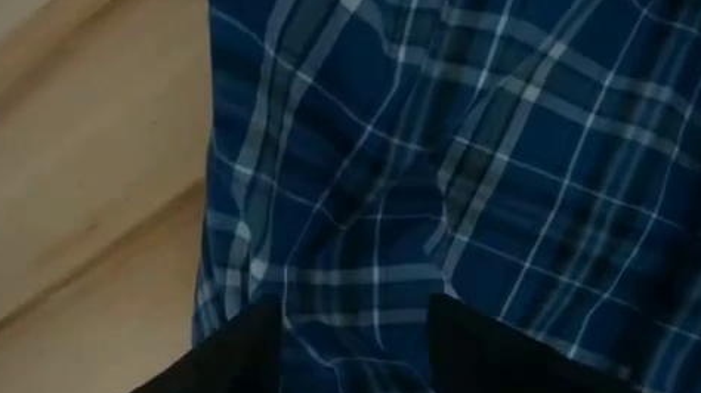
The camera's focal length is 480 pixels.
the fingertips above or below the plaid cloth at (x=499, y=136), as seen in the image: below
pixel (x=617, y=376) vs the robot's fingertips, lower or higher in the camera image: lower
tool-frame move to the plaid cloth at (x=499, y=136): right 68 mm, then up 24 mm, then forward 107 mm
